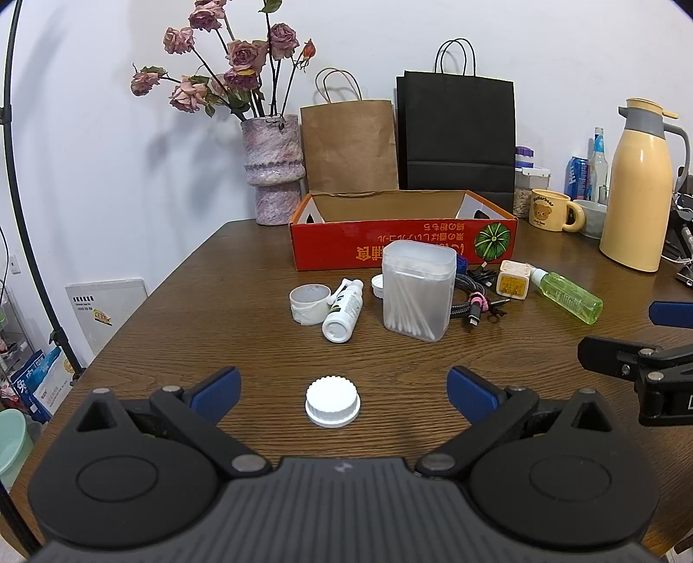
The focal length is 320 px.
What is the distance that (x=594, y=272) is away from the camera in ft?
1.370

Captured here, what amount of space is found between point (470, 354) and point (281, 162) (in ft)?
1.759

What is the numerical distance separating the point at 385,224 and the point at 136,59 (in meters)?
0.853

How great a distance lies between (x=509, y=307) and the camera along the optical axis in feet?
1.129

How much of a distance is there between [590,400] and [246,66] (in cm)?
63.1

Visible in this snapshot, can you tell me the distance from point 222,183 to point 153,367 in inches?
23.95

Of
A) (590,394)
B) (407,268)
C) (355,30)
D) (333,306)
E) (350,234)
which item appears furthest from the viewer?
(355,30)

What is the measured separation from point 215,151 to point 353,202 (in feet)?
1.310

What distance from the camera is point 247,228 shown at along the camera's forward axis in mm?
705

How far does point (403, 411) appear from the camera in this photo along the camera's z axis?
228 mm

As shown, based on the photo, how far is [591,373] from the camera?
23.0 centimetres

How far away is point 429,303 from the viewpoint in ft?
0.930

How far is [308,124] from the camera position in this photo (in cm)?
66.6

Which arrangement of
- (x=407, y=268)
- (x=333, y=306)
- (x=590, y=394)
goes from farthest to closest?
(x=333, y=306) → (x=407, y=268) → (x=590, y=394)

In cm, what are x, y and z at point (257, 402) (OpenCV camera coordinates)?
(-7.0, 9.1, 24.3)

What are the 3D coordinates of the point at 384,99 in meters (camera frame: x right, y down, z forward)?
(0.095, -0.450, 0.670)

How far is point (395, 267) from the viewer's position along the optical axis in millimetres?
286

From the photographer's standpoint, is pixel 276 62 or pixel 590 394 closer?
pixel 590 394

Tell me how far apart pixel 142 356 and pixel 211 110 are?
0.499m

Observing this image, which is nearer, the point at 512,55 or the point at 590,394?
the point at 590,394

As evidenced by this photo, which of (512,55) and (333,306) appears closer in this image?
(333,306)

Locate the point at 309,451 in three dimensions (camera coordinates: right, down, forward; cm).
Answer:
(-2.4, 11.1, 20.1)

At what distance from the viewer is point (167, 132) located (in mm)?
693
